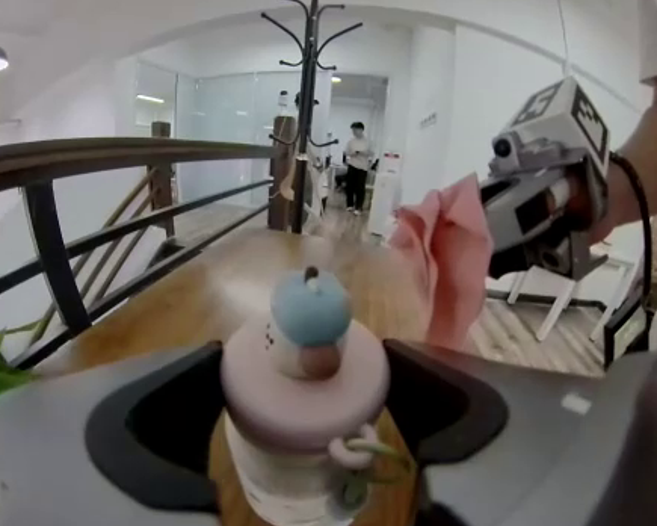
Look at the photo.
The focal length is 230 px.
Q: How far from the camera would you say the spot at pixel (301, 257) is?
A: Roughly 0.581 m
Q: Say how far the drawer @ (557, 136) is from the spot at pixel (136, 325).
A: Drawer not found
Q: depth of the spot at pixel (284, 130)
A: Roughly 1.543 m
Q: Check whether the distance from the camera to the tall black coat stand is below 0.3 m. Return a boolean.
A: False
